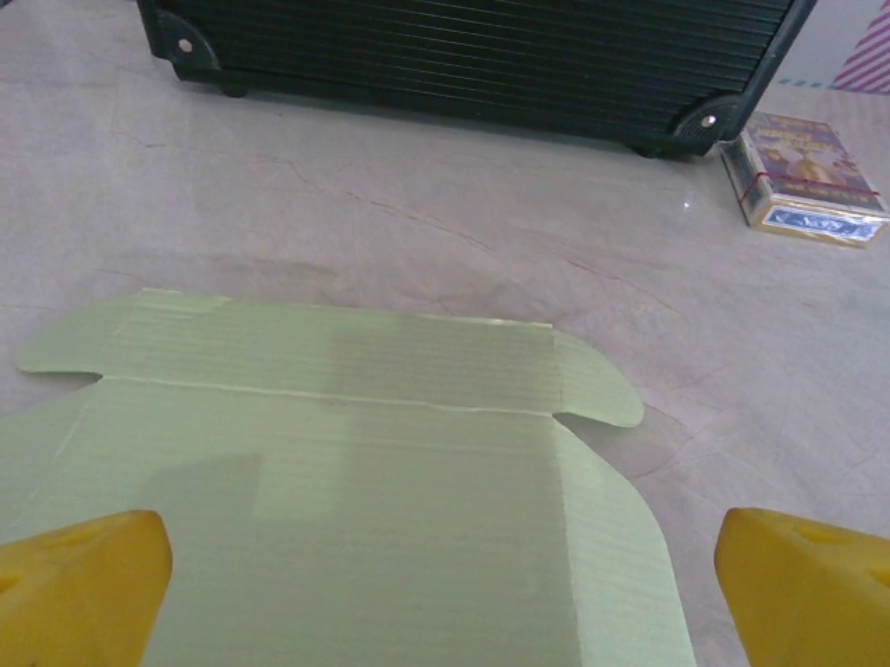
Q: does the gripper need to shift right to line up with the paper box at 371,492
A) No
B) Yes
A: A) No
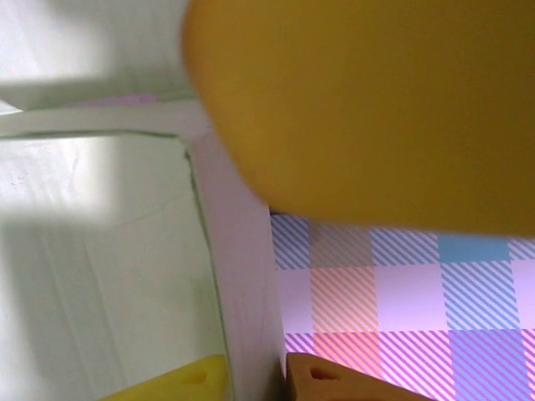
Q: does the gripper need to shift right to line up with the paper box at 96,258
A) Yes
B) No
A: B) No
